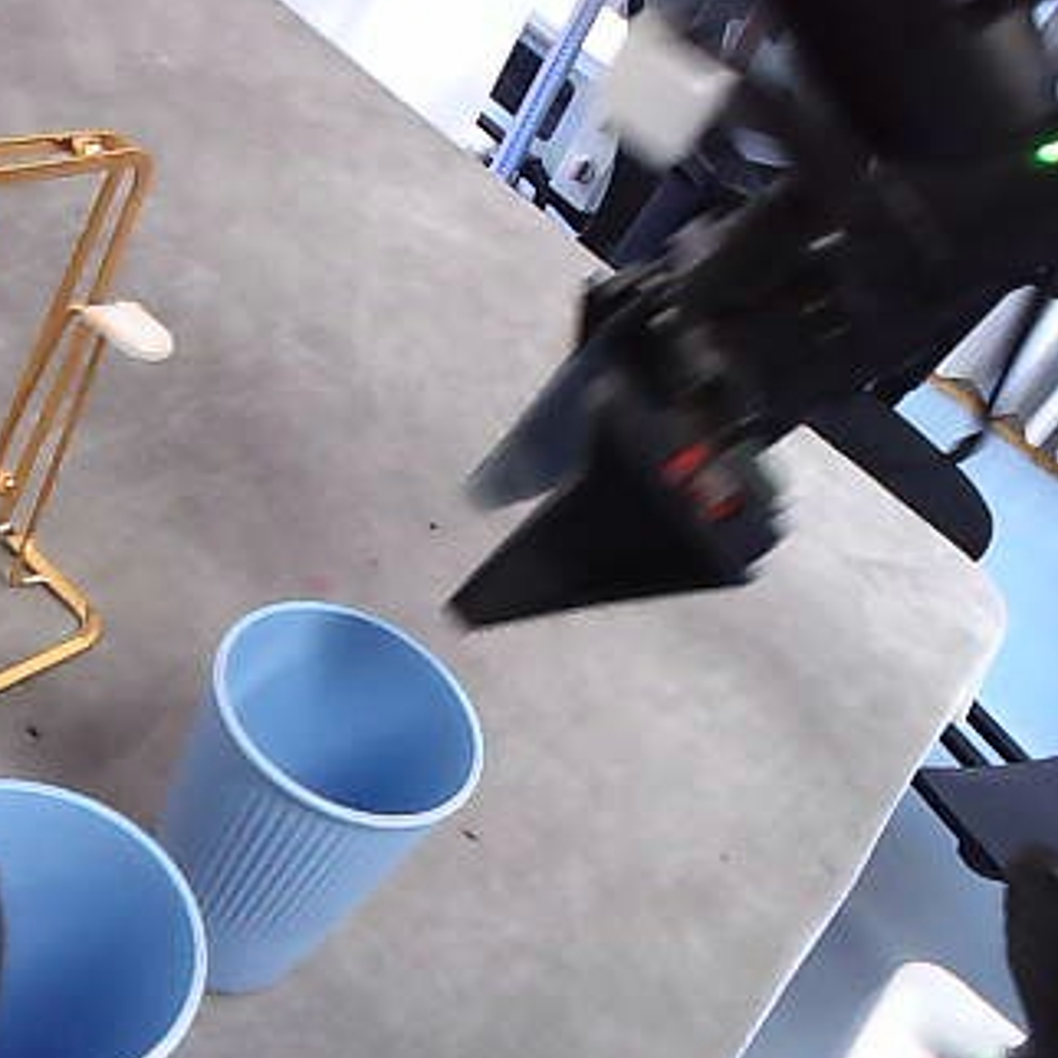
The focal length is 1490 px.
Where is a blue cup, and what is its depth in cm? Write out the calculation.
Pixel: (333, 750)
Opposite edges: (207, 703), (379, 879)
Apparent size = √((379 - 207)² + (879 - 703)²) = 246 px
Physical size ≈ 7.2 cm
Depth = focal length × physical size / apparent size = 1490 × 7.2 / 246 = 43.6 cm
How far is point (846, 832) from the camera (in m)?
0.69
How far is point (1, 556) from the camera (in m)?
0.56
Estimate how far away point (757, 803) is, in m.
0.68
